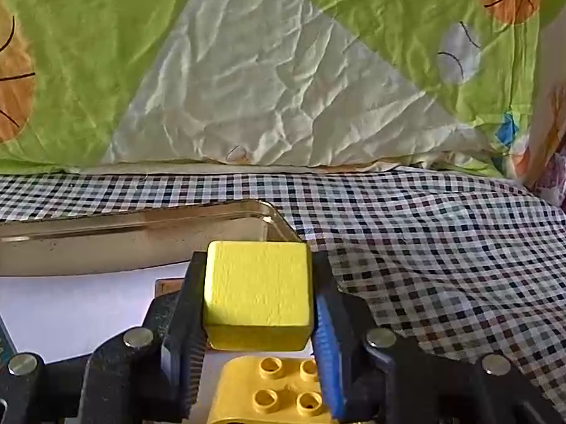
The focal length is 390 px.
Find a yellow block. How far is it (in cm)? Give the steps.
Pixel: (259, 300)
Edges: (204, 296), (312, 296)
Apparent span = 312 - 204 = 108 px
Real span ≈ 2.9 cm
Distance from the camera = focal length * real span / apparent span = 390 * 2.9 / 108 = 10.5 cm
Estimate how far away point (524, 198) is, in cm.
33.5
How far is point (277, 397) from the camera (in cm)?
12.0
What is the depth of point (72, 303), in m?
0.206
